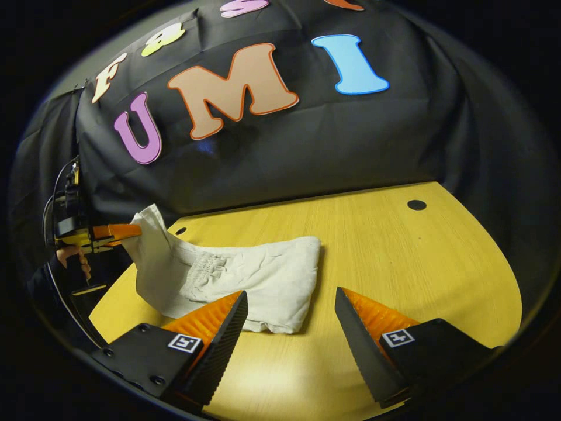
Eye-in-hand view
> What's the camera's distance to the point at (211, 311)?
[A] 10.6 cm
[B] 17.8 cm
[A]
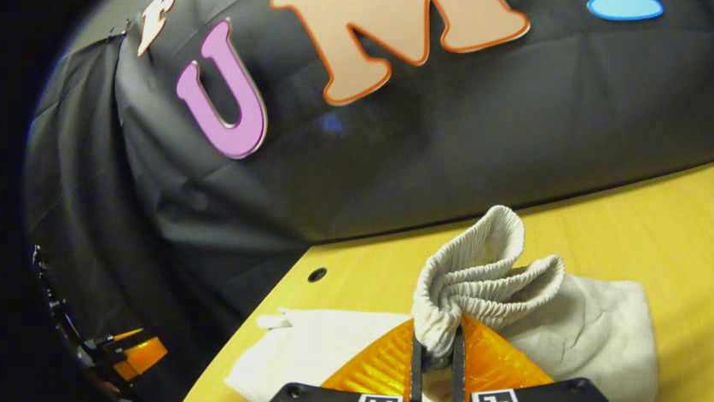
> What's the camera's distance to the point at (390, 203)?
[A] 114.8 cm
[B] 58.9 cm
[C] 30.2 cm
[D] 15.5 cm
[B]
